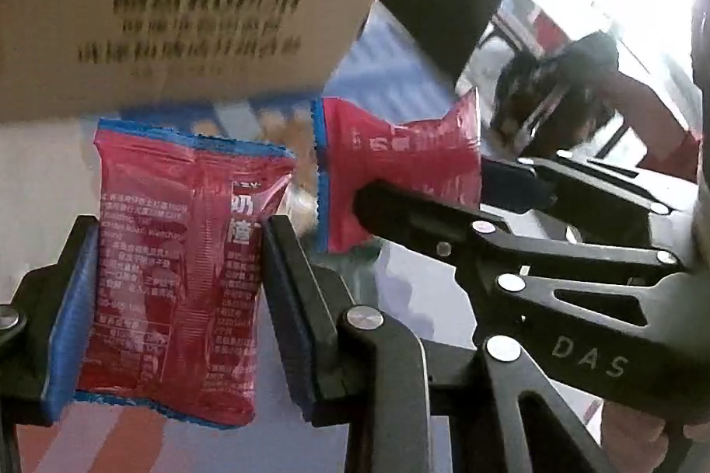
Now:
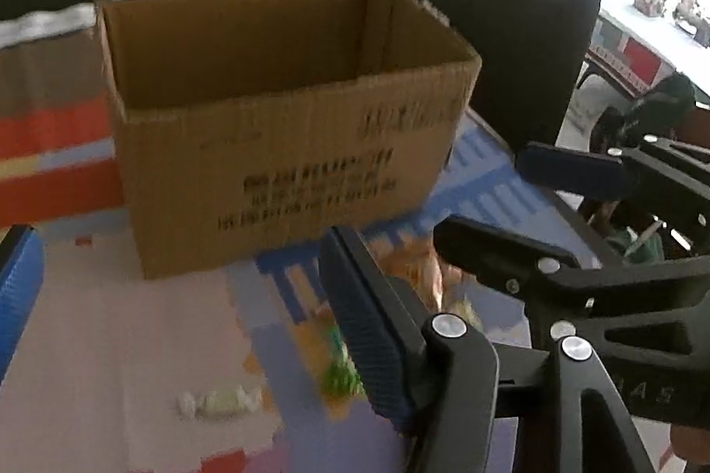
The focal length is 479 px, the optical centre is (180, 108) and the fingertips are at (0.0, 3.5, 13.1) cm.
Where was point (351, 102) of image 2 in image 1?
out of view
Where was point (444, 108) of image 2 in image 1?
out of view
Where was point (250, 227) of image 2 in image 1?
[117, 66]
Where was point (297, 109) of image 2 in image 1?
out of view
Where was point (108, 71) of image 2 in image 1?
out of view
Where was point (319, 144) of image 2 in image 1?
out of view
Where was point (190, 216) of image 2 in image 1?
[44, 35]
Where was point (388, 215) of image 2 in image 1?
[285, 86]
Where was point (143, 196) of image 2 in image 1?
out of view
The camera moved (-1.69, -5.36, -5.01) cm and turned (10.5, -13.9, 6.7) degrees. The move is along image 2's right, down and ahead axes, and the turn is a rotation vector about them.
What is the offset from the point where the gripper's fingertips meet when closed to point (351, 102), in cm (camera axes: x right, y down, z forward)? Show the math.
Match in image 1: out of view, so can't triangulate
Estimated depth ≈ 25.0 cm
Right of the camera ≈ 9.3 cm
Down from the camera ≈ -0.3 cm
Offset = (right, down, depth) - fingertips = (9.3, -0.3, 25.0) - (0.0, 3.5, 13.1) = (9.3, -3.8, 11.9) cm
Between the fingers? no
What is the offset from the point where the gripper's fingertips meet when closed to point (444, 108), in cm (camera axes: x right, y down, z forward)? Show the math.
Match in image 1: out of view, so can't triangulate
Estimated depth ≈ 27.1 cm
Right of the camera ≈ 16.7 cm
Down from the camera ≈ 0.0 cm
Offset = (right, down, depth) - fingertips = (16.7, 0.0, 27.1) - (0.0, 3.5, 13.1) = (16.7, -3.5, 14.0) cm
Between the fingers? no
